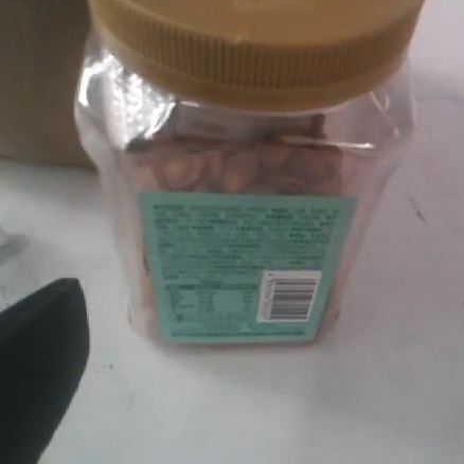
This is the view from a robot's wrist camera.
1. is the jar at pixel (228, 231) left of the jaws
yes
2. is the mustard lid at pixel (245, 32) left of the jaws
yes
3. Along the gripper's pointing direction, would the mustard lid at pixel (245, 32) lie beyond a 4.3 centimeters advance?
no
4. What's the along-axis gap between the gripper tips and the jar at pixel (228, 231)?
1.5 inches
